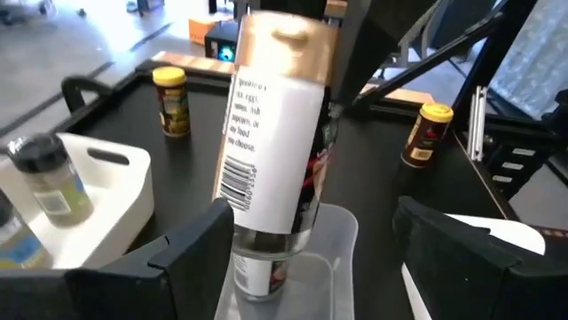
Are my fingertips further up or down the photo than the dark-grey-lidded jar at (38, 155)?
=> Down.
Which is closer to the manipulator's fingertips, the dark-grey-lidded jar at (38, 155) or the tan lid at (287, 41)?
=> The tan lid.
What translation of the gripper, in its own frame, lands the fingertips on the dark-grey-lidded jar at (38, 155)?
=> Left 261 millimetres, then down 35 millimetres, then forward 173 millimetres.
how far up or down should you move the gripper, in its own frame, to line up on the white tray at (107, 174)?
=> Down 88 millimetres.
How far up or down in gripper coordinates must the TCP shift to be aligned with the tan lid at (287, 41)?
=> Up 62 millimetres.
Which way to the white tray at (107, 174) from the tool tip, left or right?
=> Left.
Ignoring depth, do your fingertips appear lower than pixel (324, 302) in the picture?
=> No.
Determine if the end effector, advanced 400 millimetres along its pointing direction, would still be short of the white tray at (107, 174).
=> No.
